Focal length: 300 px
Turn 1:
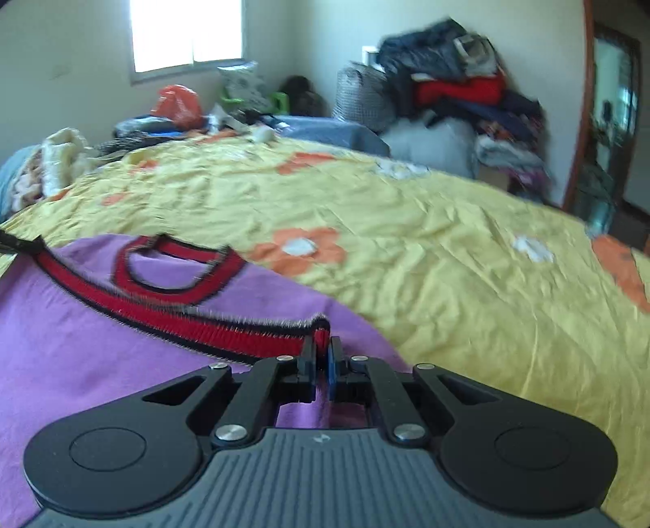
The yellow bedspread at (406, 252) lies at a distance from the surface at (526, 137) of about 5.6 feet.
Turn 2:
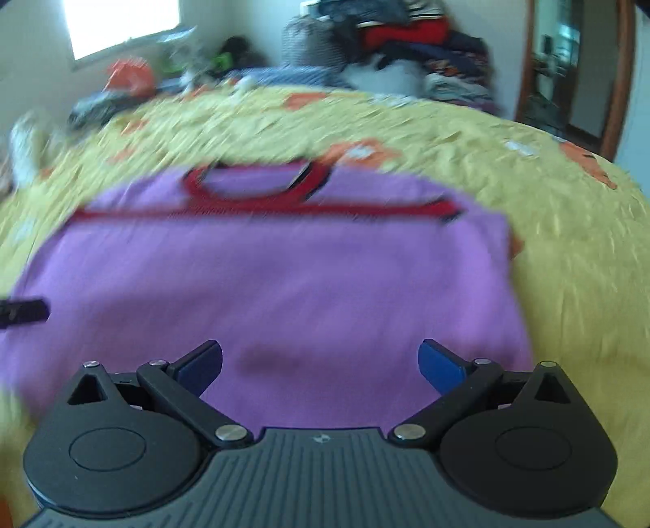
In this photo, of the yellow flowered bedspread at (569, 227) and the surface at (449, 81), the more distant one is the surface at (449, 81).
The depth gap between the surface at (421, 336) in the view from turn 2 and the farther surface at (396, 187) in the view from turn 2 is 0.4 feet.
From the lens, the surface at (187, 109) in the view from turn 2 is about 2.0 feet away.
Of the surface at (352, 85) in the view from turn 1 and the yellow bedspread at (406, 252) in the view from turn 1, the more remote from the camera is the surface at (352, 85) in the view from turn 1.
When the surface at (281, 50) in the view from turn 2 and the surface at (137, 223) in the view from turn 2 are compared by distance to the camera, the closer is the surface at (137, 223) in the view from turn 2.
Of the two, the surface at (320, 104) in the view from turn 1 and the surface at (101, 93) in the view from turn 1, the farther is the surface at (320, 104) in the view from turn 1.
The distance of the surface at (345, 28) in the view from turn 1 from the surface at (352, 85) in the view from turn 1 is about 3.6 feet.
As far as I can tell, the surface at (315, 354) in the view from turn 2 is 0.5 feet from the camera.
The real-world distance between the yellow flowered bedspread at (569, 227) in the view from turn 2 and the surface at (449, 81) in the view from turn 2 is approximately 5.7 feet.
